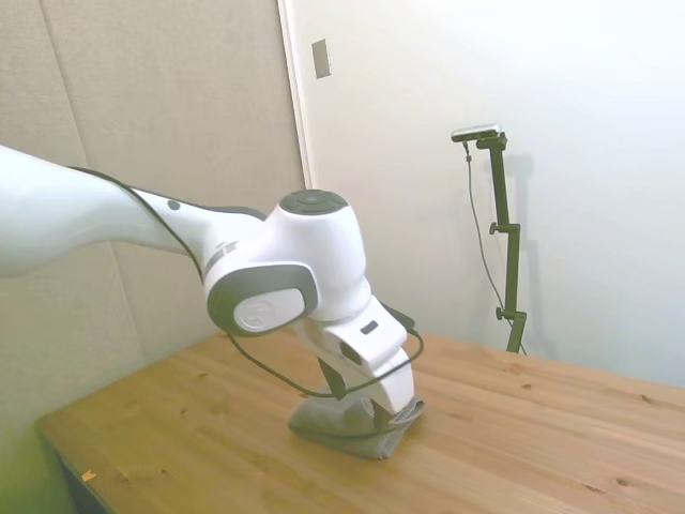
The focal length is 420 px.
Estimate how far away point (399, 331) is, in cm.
46.9
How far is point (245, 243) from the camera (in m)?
0.43
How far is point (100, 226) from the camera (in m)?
0.41
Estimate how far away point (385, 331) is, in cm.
46.8
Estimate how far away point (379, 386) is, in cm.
48.5
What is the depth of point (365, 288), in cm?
47.7
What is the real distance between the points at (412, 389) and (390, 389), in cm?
4.0
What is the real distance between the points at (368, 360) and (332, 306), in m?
0.07
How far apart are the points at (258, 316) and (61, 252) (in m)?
0.18
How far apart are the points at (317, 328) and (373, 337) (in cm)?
6.5
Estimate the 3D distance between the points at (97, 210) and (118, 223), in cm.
4.1
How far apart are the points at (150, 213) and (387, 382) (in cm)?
31.6
